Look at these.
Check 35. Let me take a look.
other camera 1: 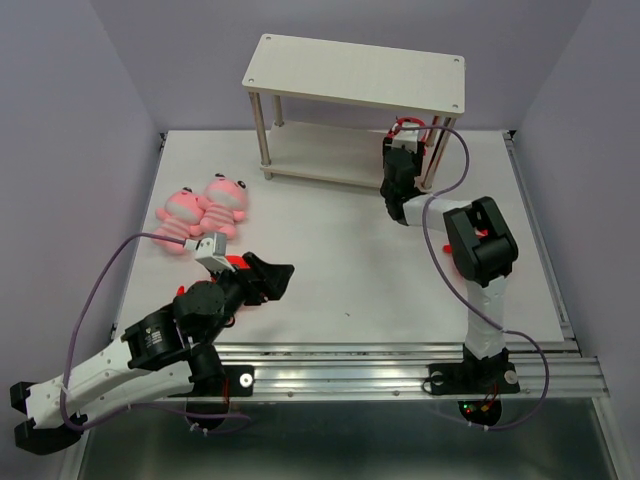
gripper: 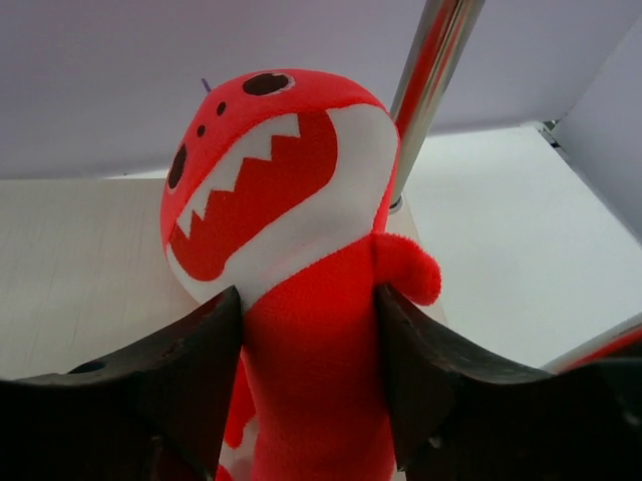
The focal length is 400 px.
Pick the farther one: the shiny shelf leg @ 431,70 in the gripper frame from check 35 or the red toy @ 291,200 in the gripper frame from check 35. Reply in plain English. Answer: The shiny shelf leg sits farther back.
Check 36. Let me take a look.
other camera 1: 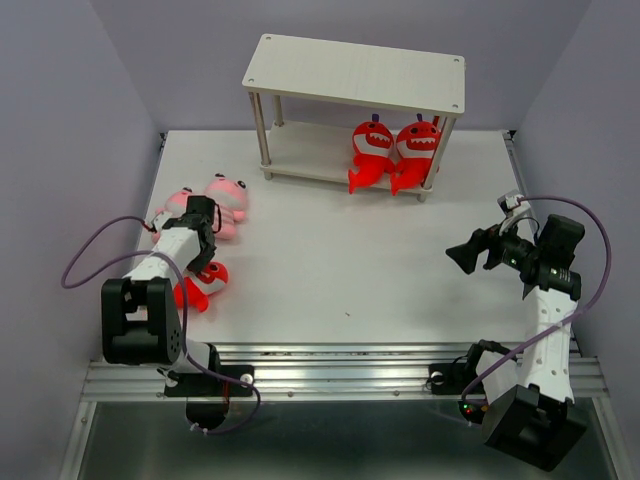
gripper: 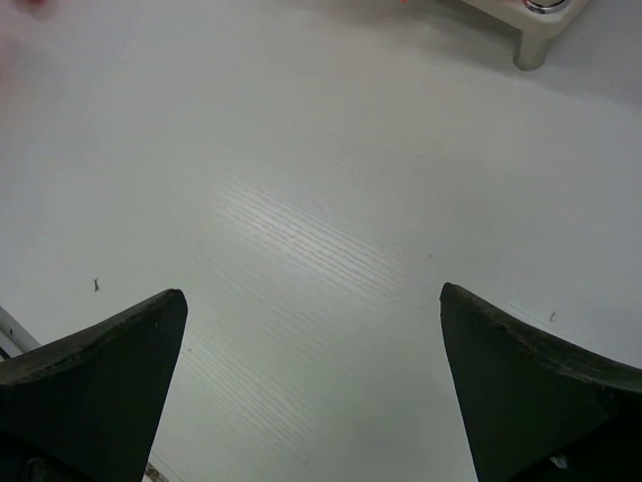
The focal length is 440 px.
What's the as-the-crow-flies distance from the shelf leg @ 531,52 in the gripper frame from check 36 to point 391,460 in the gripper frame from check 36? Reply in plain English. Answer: They're about 12.4 in apart.
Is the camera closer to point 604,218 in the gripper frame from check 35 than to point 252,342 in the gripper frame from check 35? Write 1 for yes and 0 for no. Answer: 0
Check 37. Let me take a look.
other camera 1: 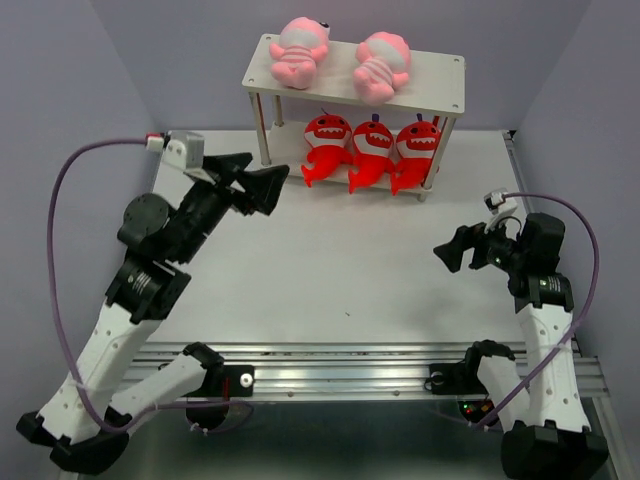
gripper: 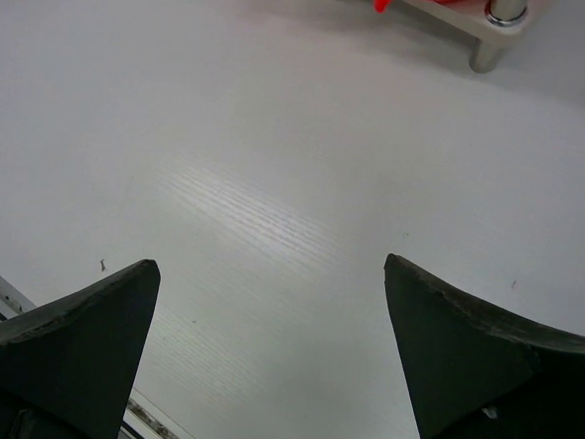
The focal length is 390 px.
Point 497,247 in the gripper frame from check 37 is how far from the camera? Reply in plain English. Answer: Point 497,247 in the gripper frame from check 37 sits about 12.7 in away.
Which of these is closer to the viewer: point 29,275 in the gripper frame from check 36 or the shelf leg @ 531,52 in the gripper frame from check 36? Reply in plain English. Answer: I'd say the shelf leg @ 531,52 in the gripper frame from check 36.
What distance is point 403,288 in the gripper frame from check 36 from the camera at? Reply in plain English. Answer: 12.8 in or so.
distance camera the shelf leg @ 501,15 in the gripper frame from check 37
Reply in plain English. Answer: It's 11.9 in away.
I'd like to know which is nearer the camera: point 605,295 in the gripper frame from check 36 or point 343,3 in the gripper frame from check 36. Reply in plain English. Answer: That's point 605,295 in the gripper frame from check 36.
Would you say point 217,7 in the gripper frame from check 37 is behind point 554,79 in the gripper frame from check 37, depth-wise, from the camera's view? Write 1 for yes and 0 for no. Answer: 1
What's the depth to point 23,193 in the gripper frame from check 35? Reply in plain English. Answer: The camera is 9.3 in from point 23,193 in the gripper frame from check 35.
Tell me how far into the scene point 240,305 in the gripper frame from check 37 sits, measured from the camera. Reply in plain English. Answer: I'd say 13.8 in.
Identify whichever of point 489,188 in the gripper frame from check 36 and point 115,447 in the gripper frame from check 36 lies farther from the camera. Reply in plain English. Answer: I'd go with point 489,188 in the gripper frame from check 36.
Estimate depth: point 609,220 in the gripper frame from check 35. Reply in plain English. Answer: Somewhere near 15.3 in.
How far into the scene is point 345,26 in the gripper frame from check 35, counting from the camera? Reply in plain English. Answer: Close to 11.3 in.
